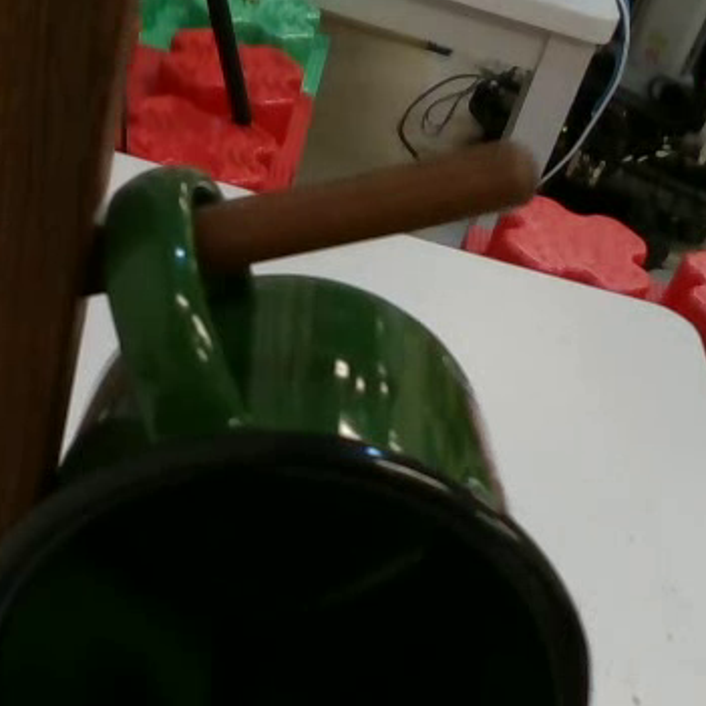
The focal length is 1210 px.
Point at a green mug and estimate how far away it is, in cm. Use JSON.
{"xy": [403, 640], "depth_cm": 20.8}
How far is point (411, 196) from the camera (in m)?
0.16
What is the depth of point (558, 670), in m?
0.17
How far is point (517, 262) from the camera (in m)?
0.94
